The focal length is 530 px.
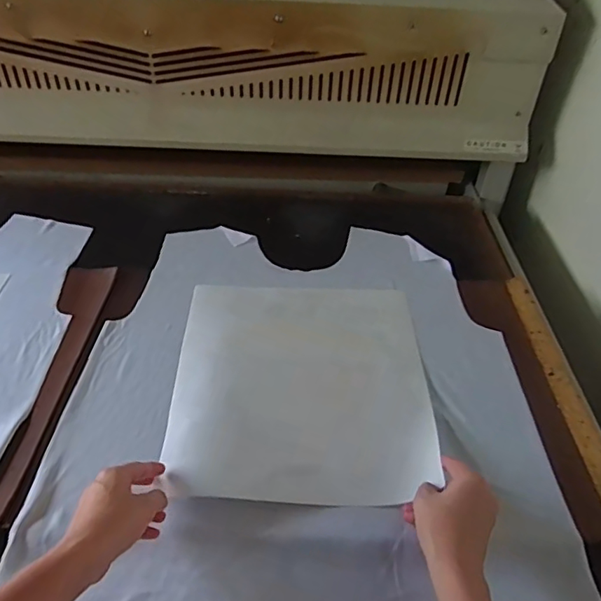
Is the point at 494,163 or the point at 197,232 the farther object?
the point at 494,163

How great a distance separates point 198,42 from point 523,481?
2.756ft

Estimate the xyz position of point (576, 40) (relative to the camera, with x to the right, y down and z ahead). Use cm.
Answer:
(49.1, -46.2, 94.5)

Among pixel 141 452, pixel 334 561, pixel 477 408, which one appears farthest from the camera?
pixel 477 408

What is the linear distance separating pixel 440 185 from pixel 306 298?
55.3cm

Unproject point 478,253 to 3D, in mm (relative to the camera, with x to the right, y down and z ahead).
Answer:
(301, -79, 894)

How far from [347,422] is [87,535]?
31.1cm

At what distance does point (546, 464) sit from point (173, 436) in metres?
0.41

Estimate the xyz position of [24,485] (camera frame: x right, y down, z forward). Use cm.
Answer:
(-28.4, 19.0, 54.6)

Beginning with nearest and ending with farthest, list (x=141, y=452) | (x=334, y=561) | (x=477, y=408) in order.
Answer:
(x=334, y=561) → (x=141, y=452) → (x=477, y=408)

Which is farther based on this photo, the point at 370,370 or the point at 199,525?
the point at 370,370

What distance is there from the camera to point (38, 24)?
903 mm

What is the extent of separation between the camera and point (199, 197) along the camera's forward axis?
102.8 cm

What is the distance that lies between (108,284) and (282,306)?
265 millimetres

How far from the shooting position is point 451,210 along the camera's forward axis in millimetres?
1007

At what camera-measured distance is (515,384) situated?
0.68 metres

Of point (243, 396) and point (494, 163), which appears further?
point (494, 163)

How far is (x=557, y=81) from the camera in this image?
3.250 feet

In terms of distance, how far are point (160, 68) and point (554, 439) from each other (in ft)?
2.82

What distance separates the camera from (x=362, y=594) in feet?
1.60

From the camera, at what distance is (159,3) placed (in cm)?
87.5

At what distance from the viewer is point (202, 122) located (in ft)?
3.33

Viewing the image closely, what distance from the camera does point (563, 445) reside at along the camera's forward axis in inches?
23.97
